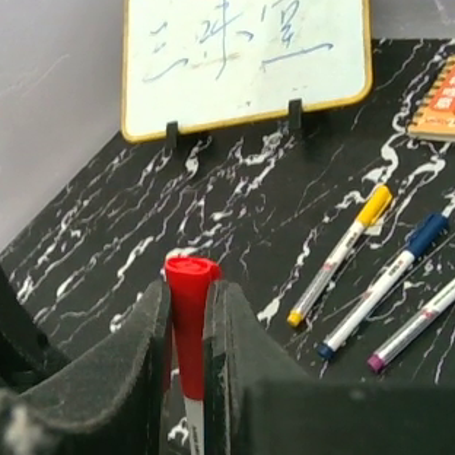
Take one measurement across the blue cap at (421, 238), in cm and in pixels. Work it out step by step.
Real size: about 3.9 cm
Endpoints: (409, 252), (443, 215)
Apparent size = sqrt((443 - 409)^2 + (252 - 215)^2) = 50 px
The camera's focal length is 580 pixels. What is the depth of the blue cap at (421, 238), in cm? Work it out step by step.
Depth = focal length * real size / apparent size = 580 * 3.9 / 50 = 45.2 cm
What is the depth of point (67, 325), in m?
0.54
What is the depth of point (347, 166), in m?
0.52
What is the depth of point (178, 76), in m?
0.65
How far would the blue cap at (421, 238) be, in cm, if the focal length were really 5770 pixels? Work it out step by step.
Depth = focal length * real size / apparent size = 5770 * 3.9 / 50 = 450.1 cm
